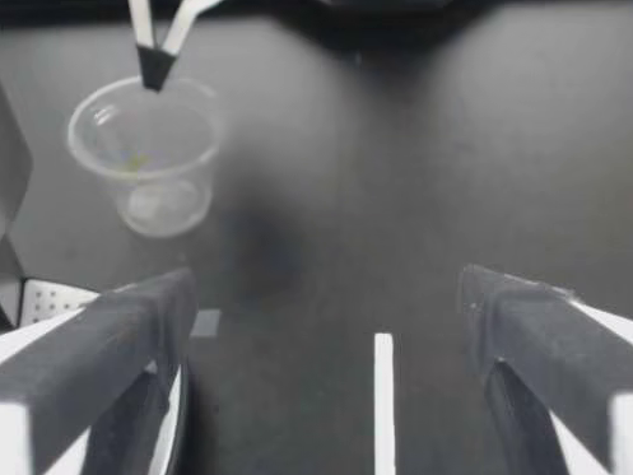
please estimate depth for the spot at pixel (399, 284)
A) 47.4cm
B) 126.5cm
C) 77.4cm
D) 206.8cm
A) 47.4cm
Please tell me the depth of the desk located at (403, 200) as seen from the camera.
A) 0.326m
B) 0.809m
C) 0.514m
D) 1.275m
C) 0.514m
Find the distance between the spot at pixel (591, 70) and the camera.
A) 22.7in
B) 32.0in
A) 22.7in
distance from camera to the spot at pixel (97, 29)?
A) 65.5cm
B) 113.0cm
A) 65.5cm
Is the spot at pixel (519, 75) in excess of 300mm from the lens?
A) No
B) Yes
B) Yes
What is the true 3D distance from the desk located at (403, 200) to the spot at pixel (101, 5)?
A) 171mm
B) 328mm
B) 328mm
